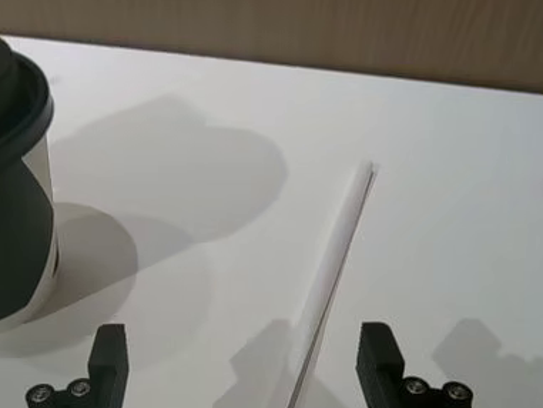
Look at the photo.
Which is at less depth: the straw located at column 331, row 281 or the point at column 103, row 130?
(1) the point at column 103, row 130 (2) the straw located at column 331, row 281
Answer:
2
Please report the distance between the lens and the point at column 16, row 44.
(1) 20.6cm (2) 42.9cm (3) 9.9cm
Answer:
2
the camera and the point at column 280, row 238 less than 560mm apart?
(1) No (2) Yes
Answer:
2
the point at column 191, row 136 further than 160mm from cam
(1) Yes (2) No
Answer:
1
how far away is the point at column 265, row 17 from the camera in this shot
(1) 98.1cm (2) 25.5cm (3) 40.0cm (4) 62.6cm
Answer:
3
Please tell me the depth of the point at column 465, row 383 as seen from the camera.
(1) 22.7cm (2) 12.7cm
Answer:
1
